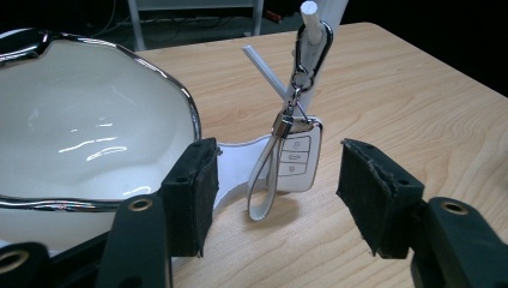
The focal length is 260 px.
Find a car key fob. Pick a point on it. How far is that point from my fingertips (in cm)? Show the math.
Where the fingertips would meet: pixel (276, 161), depth: about 11.4 cm
Car key fob: pixel (301, 149), depth: about 20.1 cm
Forward = object depth - fingertip depth = 20.1 - 11.4 = 8.7 cm
Right of the fingertips: about 2.7 cm
Down from the fingertips: about -0.3 cm
Straight-line distance = sqrt(forward^2 + right^2 + down^2) = sqrt(8.7^2 + 2.7^2 + (-0.3)^2) = 9.1 cm
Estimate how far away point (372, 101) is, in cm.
36.4
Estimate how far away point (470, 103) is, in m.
0.392
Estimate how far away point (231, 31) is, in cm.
188.9
